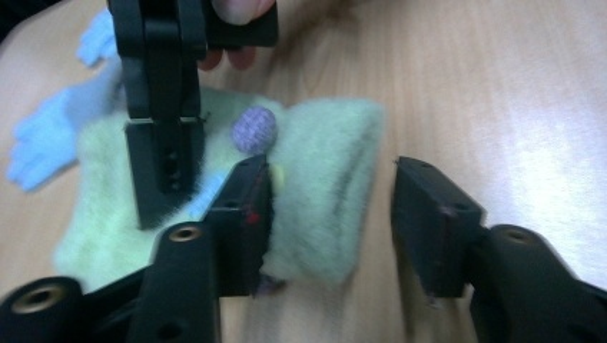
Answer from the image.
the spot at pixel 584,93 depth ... 105 mm
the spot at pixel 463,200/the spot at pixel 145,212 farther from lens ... The spot at pixel 145,212
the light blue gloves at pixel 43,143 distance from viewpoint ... 224 mm
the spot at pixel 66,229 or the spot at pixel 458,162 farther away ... The spot at pixel 66,229
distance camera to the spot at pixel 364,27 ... 161 mm
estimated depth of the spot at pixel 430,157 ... 116 mm
